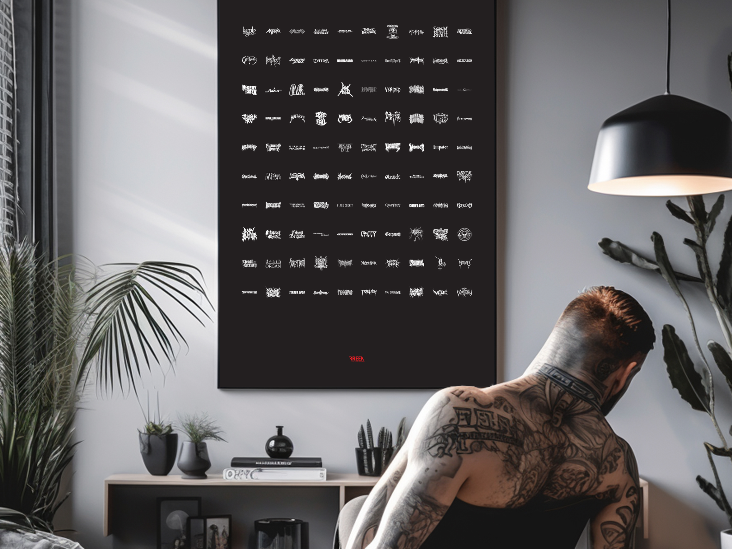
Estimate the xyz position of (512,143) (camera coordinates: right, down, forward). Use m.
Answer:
(0.71, -0.63, 3.48)

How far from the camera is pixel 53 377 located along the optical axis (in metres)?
2.87

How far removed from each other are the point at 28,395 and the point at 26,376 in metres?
0.07

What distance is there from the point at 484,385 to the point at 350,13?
1886 mm

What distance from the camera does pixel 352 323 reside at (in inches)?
135

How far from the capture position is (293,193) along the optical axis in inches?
136

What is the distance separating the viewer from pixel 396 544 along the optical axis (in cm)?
141

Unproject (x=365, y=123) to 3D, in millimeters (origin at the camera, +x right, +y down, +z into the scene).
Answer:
(-3, -720, 3458)

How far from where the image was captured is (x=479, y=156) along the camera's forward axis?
344 cm

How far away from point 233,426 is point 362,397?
0.62 metres

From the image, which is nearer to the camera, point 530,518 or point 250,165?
point 530,518

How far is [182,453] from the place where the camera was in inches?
126

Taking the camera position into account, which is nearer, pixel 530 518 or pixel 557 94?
pixel 530 518

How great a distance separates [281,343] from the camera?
3.44 meters

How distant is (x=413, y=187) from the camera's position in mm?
3452

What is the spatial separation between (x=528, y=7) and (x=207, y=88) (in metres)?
1.60

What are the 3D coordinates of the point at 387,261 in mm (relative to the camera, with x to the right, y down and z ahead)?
(102, -64, 3440)

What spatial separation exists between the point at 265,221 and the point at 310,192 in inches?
10.0

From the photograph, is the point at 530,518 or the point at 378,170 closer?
the point at 530,518

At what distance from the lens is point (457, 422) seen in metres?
1.42

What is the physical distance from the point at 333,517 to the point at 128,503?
953mm
